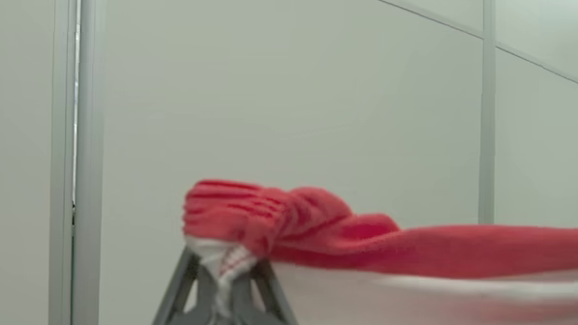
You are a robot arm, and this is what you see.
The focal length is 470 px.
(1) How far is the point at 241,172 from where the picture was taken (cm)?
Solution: 78.4 cm.
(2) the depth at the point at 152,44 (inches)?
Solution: 27.5 in.
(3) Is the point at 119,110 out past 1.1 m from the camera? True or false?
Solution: False.
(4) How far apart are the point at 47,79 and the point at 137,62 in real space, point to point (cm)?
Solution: 13.0 cm.
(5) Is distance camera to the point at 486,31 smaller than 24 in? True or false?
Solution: False.
